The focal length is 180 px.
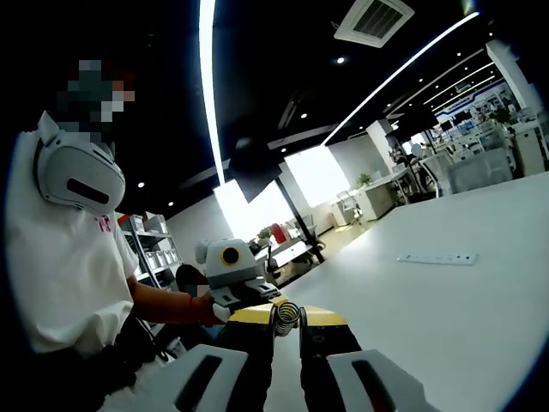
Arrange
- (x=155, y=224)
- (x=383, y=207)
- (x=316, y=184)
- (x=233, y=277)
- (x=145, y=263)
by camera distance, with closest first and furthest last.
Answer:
(x=233, y=277)
(x=145, y=263)
(x=155, y=224)
(x=383, y=207)
(x=316, y=184)

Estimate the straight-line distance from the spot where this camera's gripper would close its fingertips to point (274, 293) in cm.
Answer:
8.8

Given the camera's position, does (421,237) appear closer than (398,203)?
Yes

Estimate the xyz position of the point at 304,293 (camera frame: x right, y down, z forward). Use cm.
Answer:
(8.7, 29.9, 70.3)

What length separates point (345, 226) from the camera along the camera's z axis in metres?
4.81

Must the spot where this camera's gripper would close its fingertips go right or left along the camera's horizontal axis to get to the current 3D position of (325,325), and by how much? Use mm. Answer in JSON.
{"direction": "right", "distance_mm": 17}

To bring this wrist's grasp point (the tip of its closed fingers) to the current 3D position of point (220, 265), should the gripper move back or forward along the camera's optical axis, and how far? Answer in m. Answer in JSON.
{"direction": "forward", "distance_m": 0.103}

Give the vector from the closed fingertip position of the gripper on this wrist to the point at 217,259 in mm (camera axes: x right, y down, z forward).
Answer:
(-92, -9, 104)

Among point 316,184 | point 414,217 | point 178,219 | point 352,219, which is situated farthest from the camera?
point 316,184

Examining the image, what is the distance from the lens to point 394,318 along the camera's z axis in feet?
1.04

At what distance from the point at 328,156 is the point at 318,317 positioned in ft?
18.43

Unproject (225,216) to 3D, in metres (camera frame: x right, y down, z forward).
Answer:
(-1.441, -0.088, 4.387)

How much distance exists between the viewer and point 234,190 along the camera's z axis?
4.51 meters

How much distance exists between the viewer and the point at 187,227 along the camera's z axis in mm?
4208

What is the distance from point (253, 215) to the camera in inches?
177.00

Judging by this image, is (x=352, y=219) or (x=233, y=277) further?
(x=352, y=219)

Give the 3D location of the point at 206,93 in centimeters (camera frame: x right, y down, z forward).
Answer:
(-75.5, -125.3, 135.3)

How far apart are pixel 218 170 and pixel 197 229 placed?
168.2cm

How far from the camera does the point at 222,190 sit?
14.676ft

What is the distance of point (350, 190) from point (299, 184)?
60.77 inches

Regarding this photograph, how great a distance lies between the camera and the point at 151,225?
8.354ft

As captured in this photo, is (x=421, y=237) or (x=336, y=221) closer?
(x=421, y=237)

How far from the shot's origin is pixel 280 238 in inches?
102.31

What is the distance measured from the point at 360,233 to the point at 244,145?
3.11 metres

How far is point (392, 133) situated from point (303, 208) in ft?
9.82

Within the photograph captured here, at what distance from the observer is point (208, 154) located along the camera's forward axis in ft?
11.36

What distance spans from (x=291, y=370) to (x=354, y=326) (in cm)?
18.7
